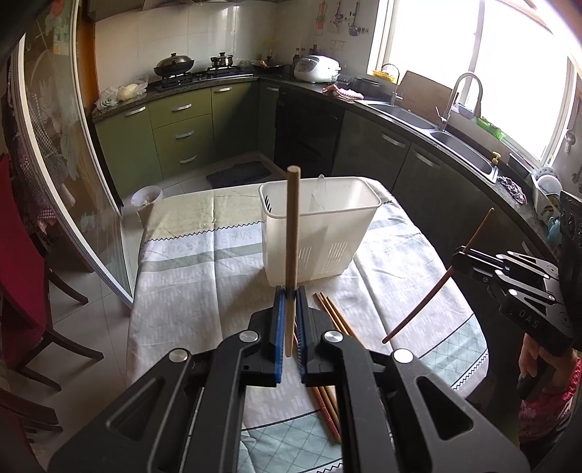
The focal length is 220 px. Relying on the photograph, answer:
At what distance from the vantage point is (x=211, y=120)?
1464 millimetres

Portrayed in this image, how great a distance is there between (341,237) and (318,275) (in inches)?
3.74

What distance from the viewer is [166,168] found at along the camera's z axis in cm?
150.3

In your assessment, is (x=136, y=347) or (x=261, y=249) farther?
(x=261, y=249)

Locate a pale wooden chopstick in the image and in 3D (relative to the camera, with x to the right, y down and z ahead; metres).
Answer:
(291, 233), at (0.001, -0.003, 0.104)

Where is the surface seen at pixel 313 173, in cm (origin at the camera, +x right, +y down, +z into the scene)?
(16.1, -43.6, 145.6)

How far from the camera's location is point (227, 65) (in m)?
1.386

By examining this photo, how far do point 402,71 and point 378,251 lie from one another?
153.7cm

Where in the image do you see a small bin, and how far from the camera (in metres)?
(147, 194), 1.325 metres

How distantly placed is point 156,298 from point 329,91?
1218mm

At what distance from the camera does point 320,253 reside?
29.9 centimetres

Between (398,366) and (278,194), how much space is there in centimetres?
24.0

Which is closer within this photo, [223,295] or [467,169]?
[223,295]

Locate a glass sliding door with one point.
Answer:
(73, 203)

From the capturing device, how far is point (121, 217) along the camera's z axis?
1.333 meters

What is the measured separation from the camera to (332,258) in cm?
32.0

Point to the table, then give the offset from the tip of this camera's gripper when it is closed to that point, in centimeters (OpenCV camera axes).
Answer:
(189, 291), offset (-15.8, 4.9, 19.5)

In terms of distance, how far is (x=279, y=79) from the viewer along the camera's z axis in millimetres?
1288

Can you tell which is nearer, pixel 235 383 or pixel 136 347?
pixel 235 383

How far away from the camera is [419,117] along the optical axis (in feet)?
3.379

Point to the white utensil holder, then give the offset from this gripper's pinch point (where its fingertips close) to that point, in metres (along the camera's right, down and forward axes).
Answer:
[320,233], offset (0.038, -0.041, 0.135)

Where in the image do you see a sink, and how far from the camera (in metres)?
[462,145], 0.871 metres

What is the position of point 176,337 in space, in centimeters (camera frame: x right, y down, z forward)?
(-16.4, 14.3, 27.3)
